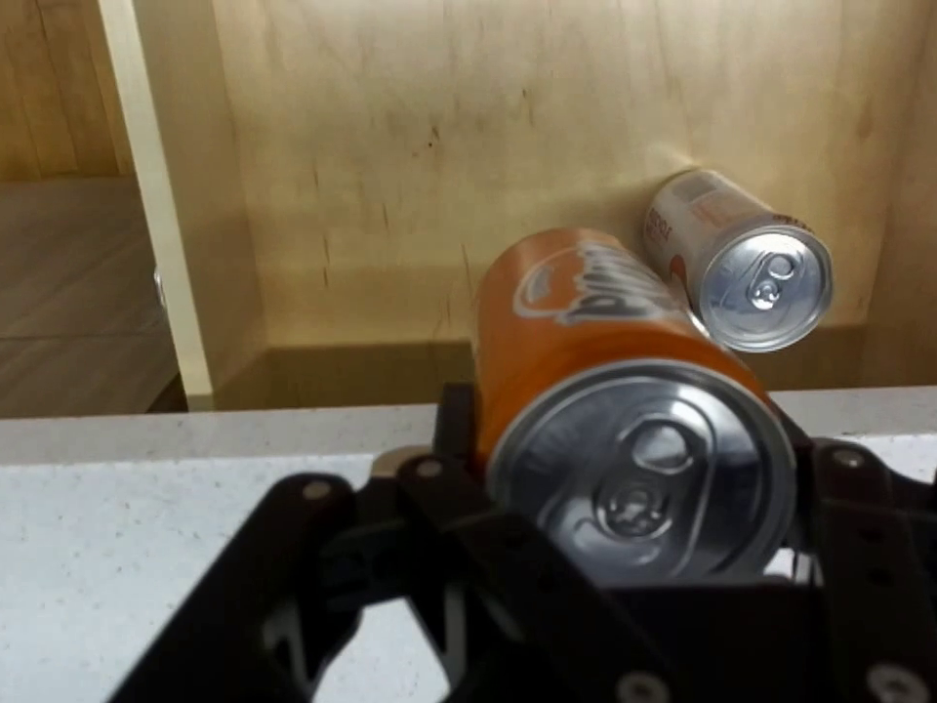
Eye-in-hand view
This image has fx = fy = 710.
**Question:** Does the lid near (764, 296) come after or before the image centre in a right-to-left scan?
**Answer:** Before.

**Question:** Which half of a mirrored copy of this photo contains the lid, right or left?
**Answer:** Left.

